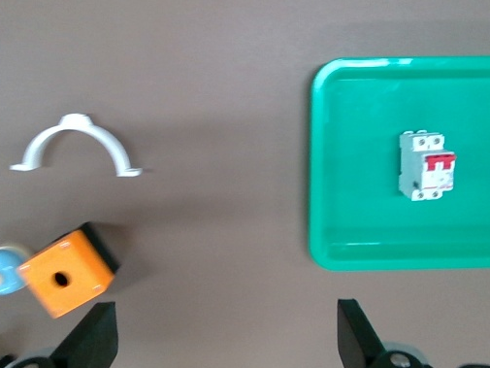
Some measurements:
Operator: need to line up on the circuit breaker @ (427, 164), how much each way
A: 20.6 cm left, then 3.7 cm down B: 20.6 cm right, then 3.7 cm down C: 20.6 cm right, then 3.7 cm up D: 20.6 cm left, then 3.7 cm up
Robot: C
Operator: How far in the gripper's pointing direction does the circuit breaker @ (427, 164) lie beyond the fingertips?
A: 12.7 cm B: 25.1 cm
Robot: B
